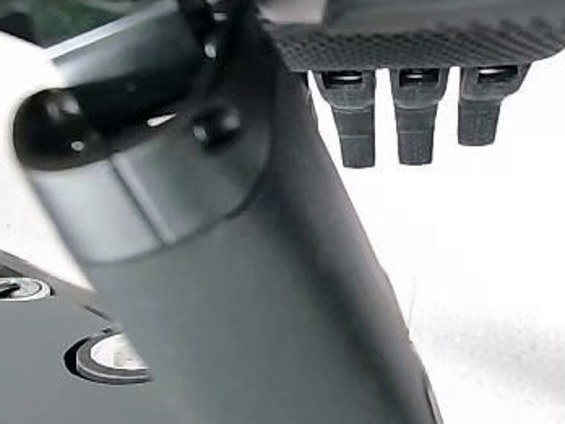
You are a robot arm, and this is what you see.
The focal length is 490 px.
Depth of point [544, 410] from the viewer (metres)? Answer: Around 0.547 metres
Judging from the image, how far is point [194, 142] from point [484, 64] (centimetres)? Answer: Around 5.4 centimetres
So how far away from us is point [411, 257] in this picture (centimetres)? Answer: Around 64.5 centimetres
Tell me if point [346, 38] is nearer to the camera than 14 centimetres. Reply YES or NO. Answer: YES
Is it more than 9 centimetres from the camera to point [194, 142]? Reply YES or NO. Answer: NO
